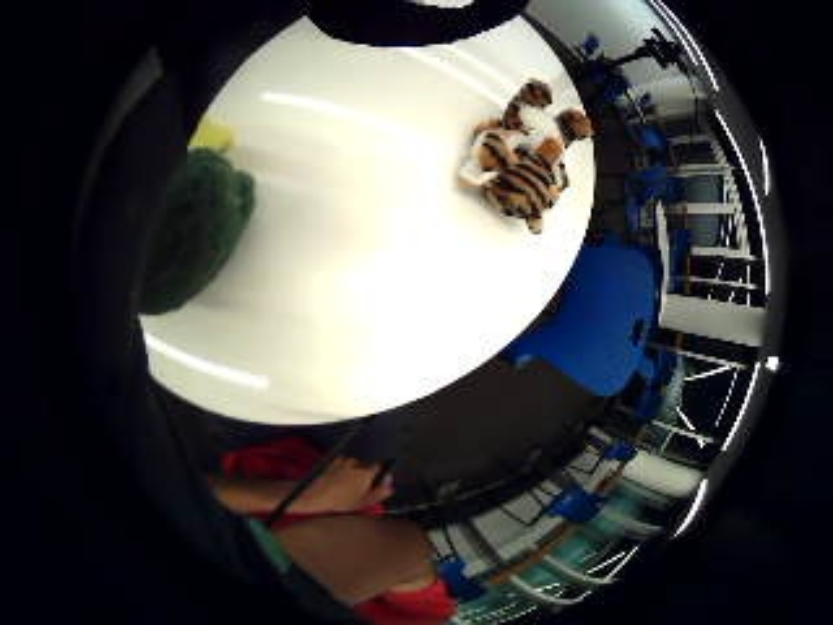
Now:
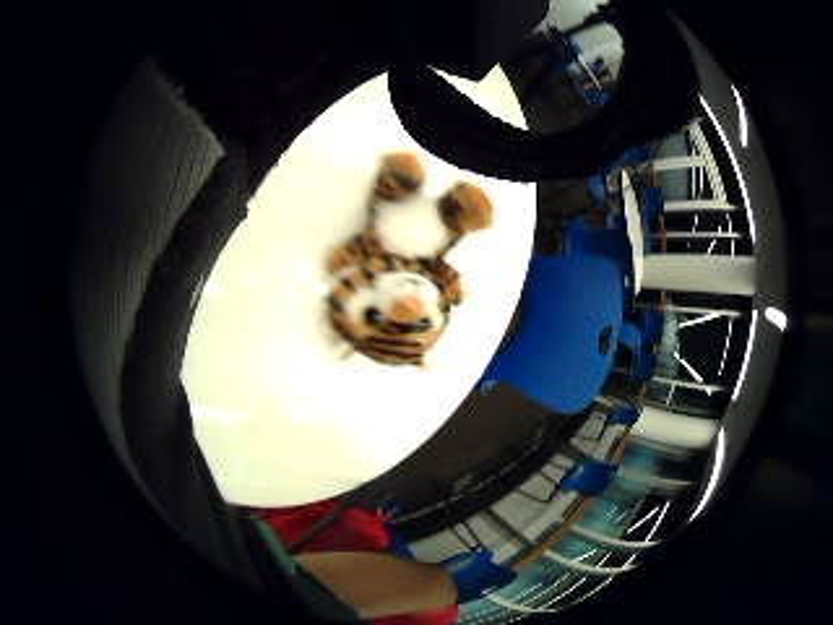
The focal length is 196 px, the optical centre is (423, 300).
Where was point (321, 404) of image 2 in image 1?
[425, 248]
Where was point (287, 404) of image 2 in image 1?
[390, 233]
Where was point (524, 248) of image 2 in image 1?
[586, 208]
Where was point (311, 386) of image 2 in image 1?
[424, 222]
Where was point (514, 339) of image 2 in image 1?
[555, 315]
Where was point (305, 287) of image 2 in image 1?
[449, 143]
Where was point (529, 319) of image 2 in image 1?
[570, 301]
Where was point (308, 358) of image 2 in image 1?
[434, 193]
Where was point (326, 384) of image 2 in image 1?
[439, 226]
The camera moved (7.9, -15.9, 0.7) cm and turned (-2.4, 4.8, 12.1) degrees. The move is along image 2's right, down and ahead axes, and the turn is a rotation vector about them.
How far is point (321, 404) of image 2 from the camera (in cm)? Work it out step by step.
Match in image 1: (425, 248)
Lens distortion: too large to triangulate
Depth by eye ≈ 16.9 cm
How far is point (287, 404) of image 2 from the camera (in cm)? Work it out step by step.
Match in image 1: (390, 233)
Lens distortion: too large to triangulate
Depth by eye ≈ 15.3 cm
